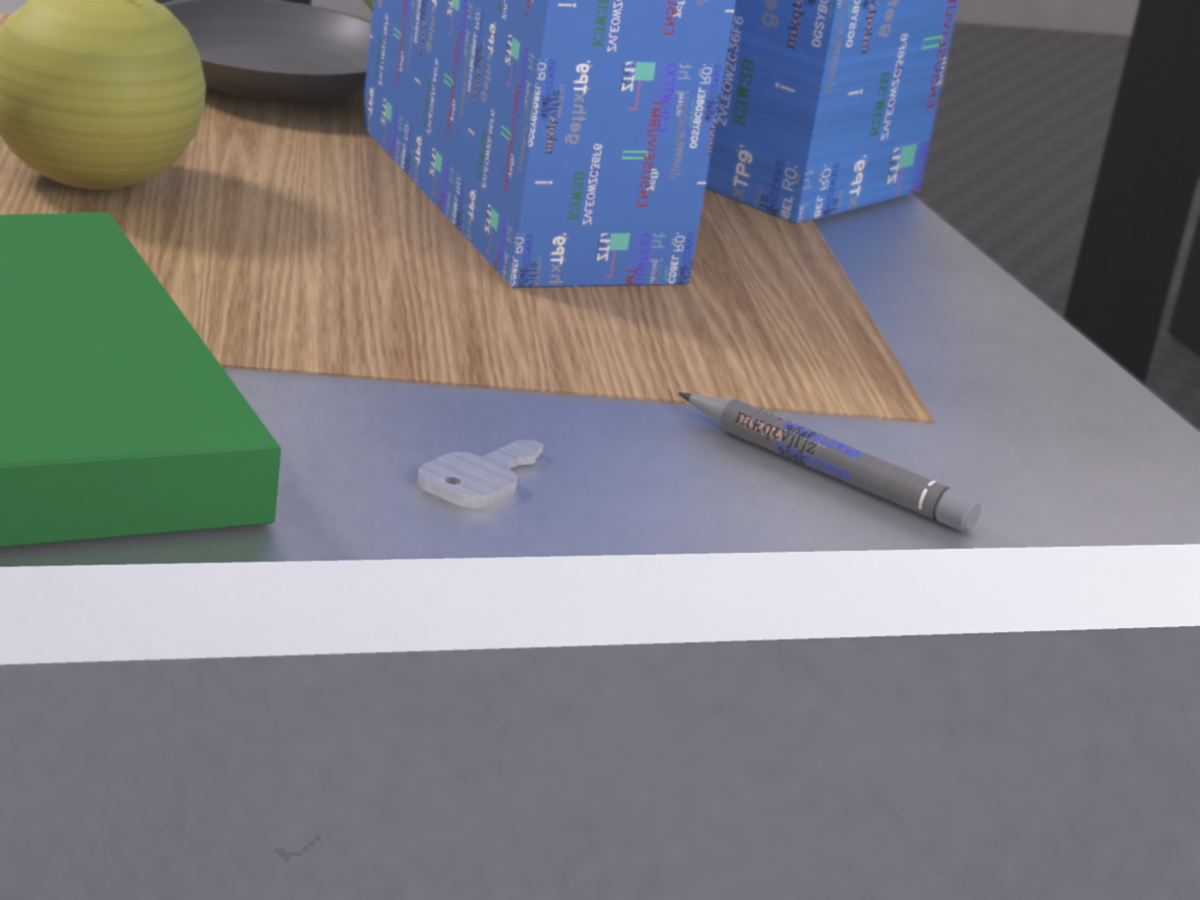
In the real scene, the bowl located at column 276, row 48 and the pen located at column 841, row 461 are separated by 37.4 centimetres, point to point.
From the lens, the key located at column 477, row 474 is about 54.1 centimetres away.
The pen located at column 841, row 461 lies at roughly 57.0 centimetres from the camera.
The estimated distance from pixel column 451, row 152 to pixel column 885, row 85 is 16.1 centimetres.
